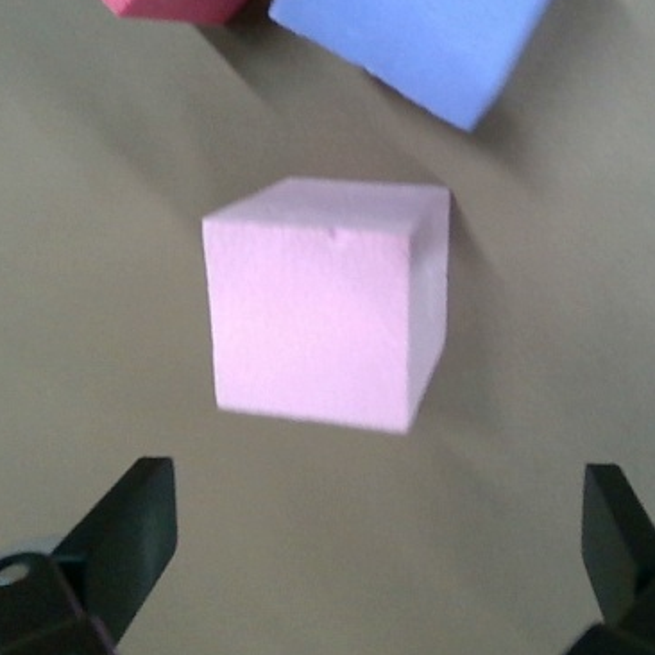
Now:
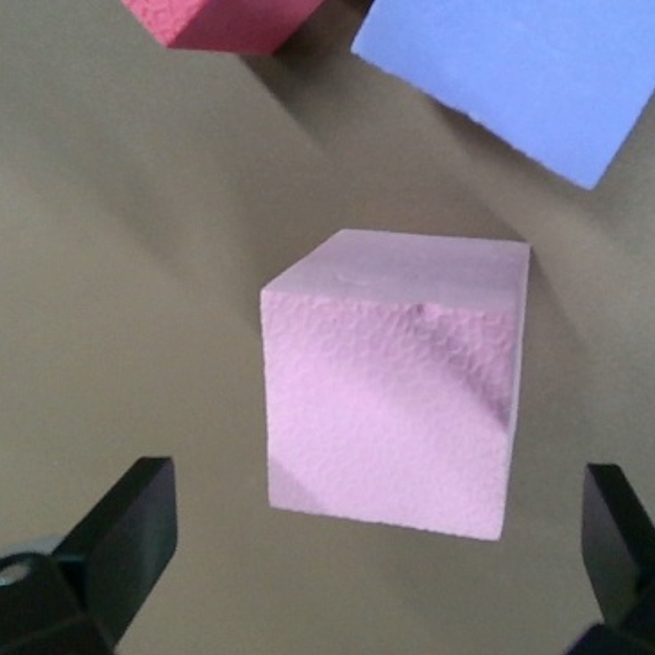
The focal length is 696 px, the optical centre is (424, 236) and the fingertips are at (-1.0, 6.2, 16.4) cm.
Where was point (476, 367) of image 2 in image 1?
[380, 284]
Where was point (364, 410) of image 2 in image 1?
[290, 322]
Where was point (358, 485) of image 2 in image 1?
[289, 387]
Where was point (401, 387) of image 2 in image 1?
[320, 301]
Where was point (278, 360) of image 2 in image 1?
[218, 279]
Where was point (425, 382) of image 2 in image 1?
[338, 296]
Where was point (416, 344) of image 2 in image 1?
[330, 264]
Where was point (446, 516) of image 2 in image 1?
[362, 412]
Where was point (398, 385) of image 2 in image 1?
[317, 300]
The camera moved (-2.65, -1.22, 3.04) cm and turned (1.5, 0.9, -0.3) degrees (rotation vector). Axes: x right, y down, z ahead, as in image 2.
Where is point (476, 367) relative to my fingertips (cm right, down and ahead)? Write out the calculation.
Match in image 1: (380, 284)
Lens distortion: small
With the camera's turn undone = (380, 284) rotated by (-1.5, -0.9, 0.3) degrees = (369, 302)
Parallax in x = 369 − 476 = -107 px
Pixels from centre = 369 − 424 = -55 px
Depth = (focal length × move right − pixels from centre × move ahead) ÷ parallax = (696 × (-2.65) − (-55) × 3.04) ÷ (-107) = (-1844.4 − (-167.2)) ÷ (-107) = -1677.2 ÷ (-107) = 15.7 cm
Right of the camera = (x − centre x) × depth ÷ focal length = (476 − 424) × 15.7 ÷ 696 = 1.2 cm
Down from the camera = (y − centre y) × depth ÷ focal length = (367 − 236) × 15.7 ÷ 696 = 3.0 cm
Offset = (right, down, depth) − fingertips = (1.2, 3.0, 15.7) − (-1.0, 6.2, 16.4) = (2.2, -3.2, -0.7) cm
Between the fingers? no
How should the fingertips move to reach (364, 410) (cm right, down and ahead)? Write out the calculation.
Match in image 1: (290, 322)
Lens distortion: small
With the camera's turn undone = (290, 322) rotated by (-1.5, -0.9, 0.3) degrees = (278, 340)
Parallax in x = 278 − 364 = -86 px
Pixels from centre = 278 − 424 = -146 px
Depth = (focal length × move right − pixels from centre × move ahead) ÷ parallax = (696 × (-2.65) − (-146) × 3.04) ÷ (-86) = (-1844.4 − (-443.84)) ÷ (-86) = -1400.56 ÷ (-86) = 16.3 cm
Right of the camera = (x − centre x) × depth ÷ focal length = (364 − 424) × 16.3 ÷ 696 = -1.4 cm
Down from the camera = (y − centre y) × depth ÷ focal length = (410 − 236) × 16.3 ÷ 696 = 4.1 cm
Offset = (right, down, depth) − fingertips = (-1.4, 4.1, 16.3) − (-1.0, 6.2, 16.4) = (-0.4, -2.1, -0.1) cm
Between the fingers? no
